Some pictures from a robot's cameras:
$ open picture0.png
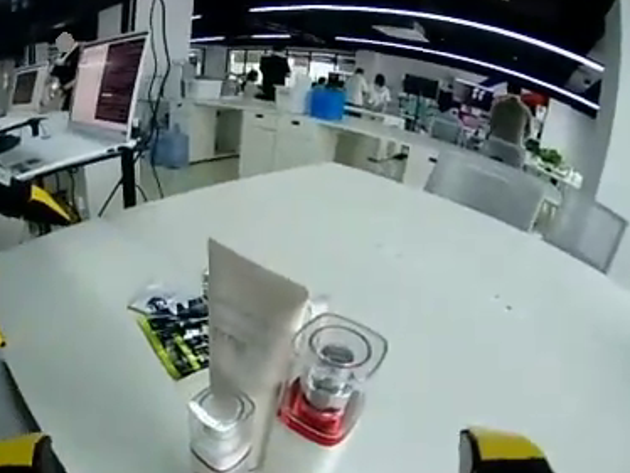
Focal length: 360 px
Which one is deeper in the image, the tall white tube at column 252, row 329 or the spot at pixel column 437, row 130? The spot at pixel column 437, row 130 sits farther back.
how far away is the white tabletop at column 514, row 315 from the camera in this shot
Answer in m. Maybe 0.512 m.
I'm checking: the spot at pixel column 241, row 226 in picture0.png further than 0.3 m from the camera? Yes
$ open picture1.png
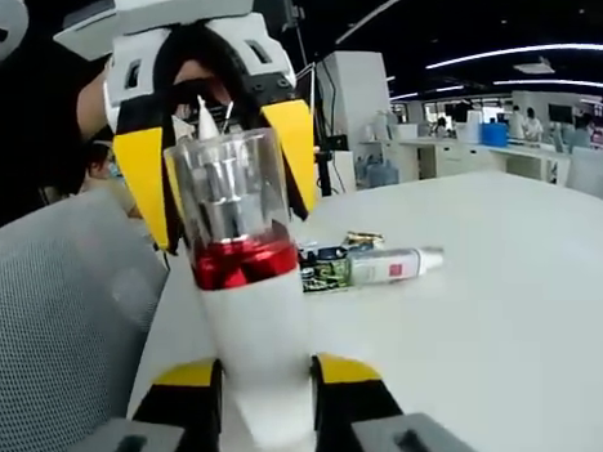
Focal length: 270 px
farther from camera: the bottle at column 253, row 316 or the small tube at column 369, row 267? The more distant is the small tube.
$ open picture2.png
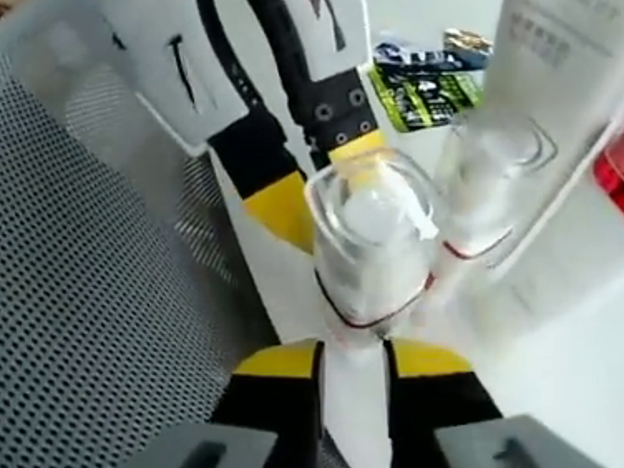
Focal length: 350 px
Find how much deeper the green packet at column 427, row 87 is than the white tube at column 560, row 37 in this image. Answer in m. Approximately 0.207 m.
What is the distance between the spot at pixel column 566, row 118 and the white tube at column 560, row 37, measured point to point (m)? My estimate is 0.025 m.
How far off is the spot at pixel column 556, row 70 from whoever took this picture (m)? Around 0.074 m.
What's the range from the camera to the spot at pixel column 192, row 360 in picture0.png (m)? About 0.322 m.
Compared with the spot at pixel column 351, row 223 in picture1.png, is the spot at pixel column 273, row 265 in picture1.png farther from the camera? No
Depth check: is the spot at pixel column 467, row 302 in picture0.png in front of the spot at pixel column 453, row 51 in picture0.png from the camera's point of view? Yes
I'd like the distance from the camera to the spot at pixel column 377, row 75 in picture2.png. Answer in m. Around 0.288 m.
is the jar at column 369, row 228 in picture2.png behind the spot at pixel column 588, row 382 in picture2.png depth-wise No
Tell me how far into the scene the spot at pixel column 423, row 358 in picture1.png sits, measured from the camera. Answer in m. Estimated at 0.175 m.
